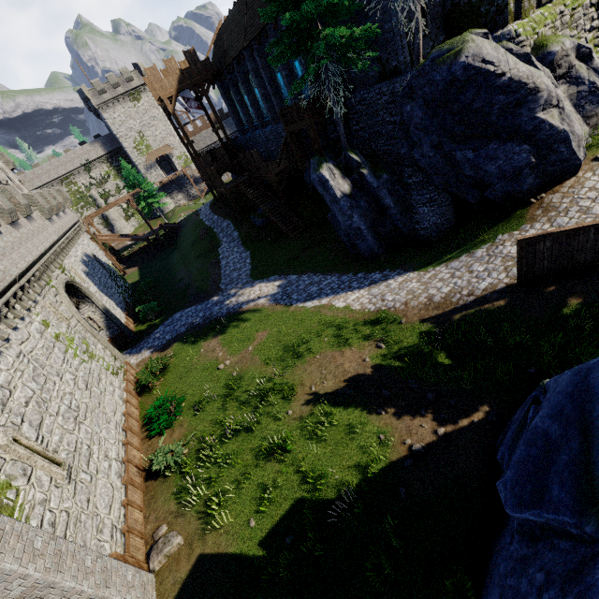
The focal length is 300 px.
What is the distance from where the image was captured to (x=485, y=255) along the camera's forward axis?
1299cm

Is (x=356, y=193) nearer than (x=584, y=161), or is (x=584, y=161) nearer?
(x=584, y=161)

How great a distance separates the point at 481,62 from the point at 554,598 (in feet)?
47.1

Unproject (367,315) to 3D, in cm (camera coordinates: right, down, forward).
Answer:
(336, 81, 1482)

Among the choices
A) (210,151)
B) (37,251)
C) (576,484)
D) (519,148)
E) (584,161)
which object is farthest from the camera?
(210,151)

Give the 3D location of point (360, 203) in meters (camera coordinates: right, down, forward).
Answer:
(3.61, -5.66, 17.66)

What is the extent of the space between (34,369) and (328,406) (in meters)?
11.2

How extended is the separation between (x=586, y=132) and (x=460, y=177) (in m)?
5.52

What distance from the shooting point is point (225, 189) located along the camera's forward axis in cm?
2905

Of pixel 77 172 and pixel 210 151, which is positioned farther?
pixel 77 172

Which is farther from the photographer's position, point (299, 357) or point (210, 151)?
point (210, 151)

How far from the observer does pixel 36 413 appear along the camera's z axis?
9.98 m

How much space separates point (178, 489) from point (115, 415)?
5.36 metres

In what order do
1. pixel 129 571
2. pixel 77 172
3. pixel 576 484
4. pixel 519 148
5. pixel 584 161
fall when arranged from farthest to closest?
pixel 77 172
pixel 584 161
pixel 519 148
pixel 129 571
pixel 576 484

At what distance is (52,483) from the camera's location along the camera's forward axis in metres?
8.84

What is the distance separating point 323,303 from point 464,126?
405 inches

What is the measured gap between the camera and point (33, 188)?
52906 millimetres

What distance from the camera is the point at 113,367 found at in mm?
17250

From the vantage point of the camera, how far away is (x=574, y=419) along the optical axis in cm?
518

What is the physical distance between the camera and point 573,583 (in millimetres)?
4031

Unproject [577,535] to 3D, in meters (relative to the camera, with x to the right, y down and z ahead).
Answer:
(4.13, 3.52, 4.46)

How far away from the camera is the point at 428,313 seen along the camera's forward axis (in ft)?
42.2

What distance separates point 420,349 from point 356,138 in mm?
14545
